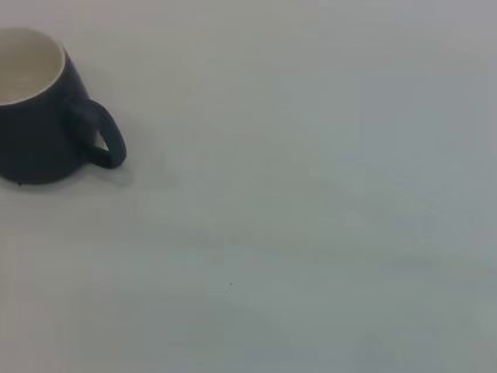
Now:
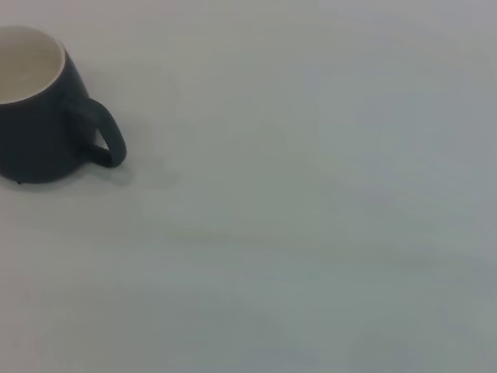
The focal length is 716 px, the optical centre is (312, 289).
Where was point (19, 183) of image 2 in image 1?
[19, 184]
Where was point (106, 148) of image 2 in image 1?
[106, 149]
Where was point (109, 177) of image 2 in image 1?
[109, 178]
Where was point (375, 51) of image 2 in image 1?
[375, 52]
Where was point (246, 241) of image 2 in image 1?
[245, 242]
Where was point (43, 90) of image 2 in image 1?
[43, 91]
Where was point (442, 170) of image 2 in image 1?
[441, 172]
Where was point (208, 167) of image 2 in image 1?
[208, 168]
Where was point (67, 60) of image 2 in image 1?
[67, 62]
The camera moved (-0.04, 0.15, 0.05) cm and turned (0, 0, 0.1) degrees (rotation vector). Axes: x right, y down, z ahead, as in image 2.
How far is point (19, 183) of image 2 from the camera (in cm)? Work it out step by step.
Same point in image 1: (19, 184)
Lens distortion: small
Corrected for the turn = (19, 184) rotated by (0, 0, -0.1) degrees = (19, 185)
Shift in y = 185 - 183 = 2 px, too small to triangulate
Depth ≈ 56.4 cm
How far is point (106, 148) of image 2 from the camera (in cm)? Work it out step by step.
Same point in image 1: (106, 149)
Lens distortion: small
Corrected for the turn = (106, 149) rotated by (0, 0, -0.1) degrees = (106, 149)
Shift in y = 149 - 148 = 1 px, too small to triangulate
Depth ≈ 56.0 cm
